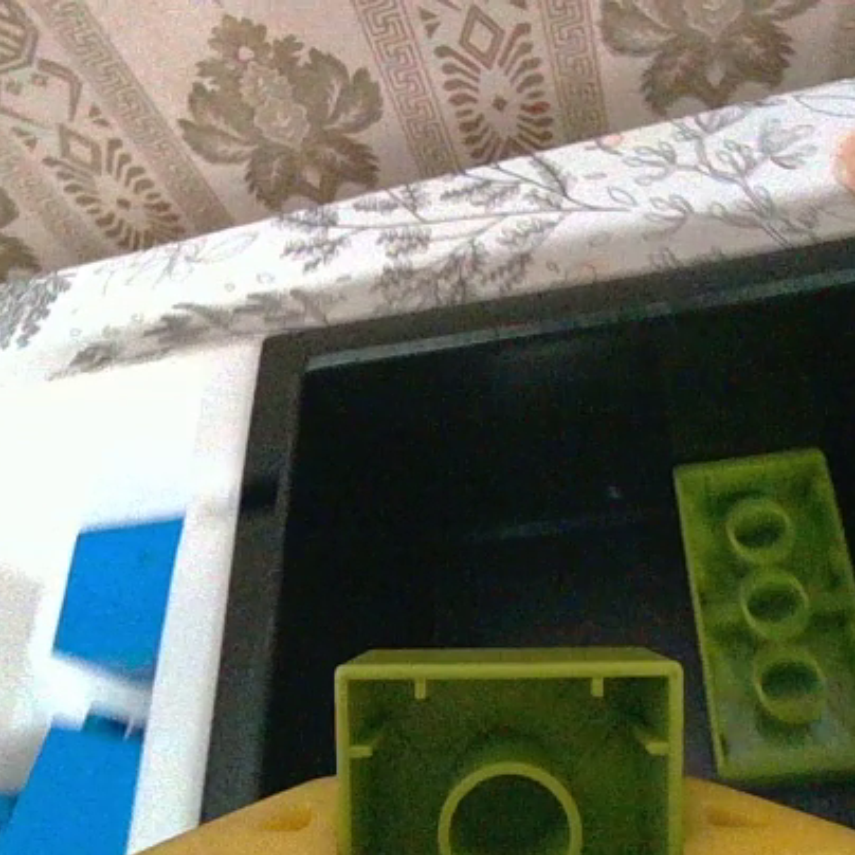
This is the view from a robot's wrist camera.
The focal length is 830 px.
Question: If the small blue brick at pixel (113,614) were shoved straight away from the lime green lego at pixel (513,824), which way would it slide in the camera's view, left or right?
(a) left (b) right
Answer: a

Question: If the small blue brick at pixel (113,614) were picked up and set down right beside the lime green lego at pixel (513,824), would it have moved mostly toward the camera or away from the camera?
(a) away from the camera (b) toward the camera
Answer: b

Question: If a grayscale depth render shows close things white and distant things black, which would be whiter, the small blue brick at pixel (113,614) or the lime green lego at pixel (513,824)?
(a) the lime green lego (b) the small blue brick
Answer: a

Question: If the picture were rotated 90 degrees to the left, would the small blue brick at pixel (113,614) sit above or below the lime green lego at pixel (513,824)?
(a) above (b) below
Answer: b

